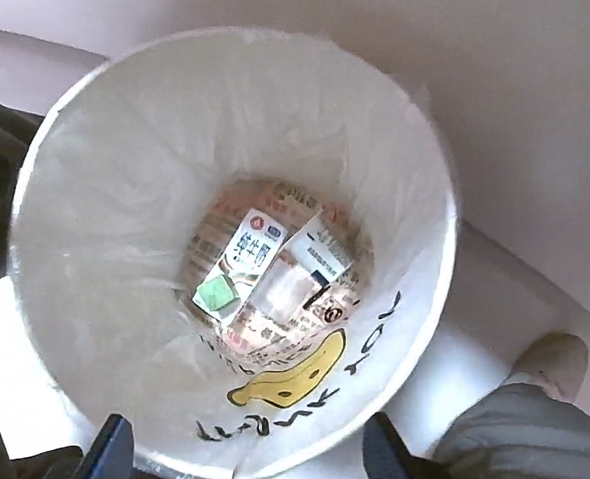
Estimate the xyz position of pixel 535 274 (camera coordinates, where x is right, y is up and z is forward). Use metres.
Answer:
(0.282, -0.028, 0.451)

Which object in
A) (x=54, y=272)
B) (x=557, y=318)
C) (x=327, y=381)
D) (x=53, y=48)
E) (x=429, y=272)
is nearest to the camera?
(x=429, y=272)

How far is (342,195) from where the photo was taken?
0.390 metres

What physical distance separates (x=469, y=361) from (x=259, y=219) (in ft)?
0.921

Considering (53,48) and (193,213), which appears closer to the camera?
(193,213)

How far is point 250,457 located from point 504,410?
246 millimetres

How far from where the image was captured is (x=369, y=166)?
0.942 ft

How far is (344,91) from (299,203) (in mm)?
225

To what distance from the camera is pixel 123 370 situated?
0.846 ft

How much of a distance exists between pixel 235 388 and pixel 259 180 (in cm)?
21.8

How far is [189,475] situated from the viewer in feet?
0.612

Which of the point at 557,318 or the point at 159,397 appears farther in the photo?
the point at 557,318

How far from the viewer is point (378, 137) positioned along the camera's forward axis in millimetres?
249

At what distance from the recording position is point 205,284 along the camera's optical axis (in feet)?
1.446

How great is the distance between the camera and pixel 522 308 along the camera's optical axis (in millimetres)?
451

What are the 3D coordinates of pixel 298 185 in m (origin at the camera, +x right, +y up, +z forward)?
(0.005, 0.057, 0.450)

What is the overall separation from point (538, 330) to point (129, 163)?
0.459m

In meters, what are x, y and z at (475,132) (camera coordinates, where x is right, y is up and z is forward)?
(0.163, 0.101, 0.363)

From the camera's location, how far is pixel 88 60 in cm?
54.1

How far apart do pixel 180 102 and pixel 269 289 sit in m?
0.231

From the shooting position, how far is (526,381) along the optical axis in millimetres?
398

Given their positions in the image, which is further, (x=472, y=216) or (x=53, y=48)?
(x=53, y=48)

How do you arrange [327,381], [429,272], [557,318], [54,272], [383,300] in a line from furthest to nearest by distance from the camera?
[557,318], [383,300], [327,381], [54,272], [429,272]
